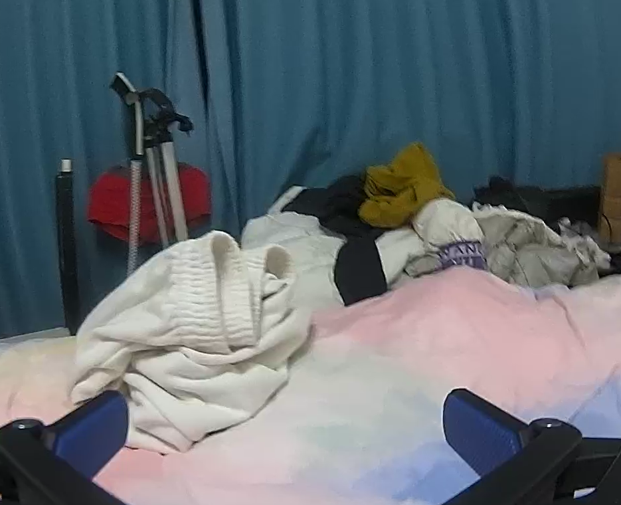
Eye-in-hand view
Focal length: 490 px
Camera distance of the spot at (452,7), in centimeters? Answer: Roughly 147.0 centimeters
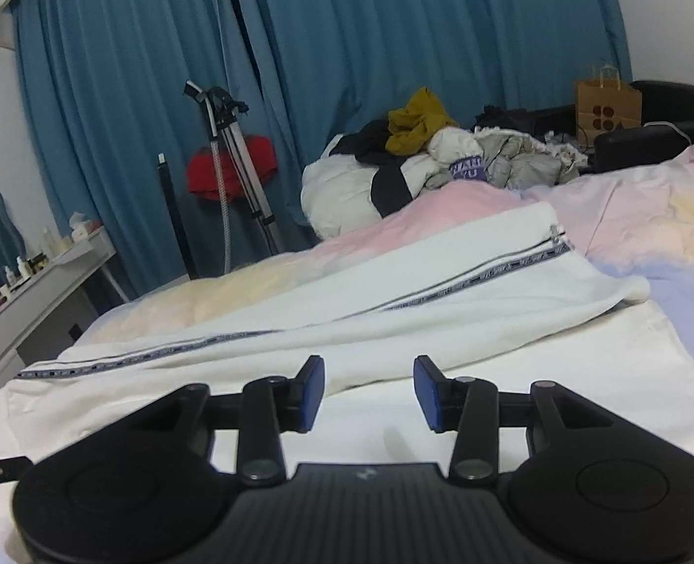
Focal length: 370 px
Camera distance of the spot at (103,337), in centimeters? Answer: Roughly 60.2 centimeters
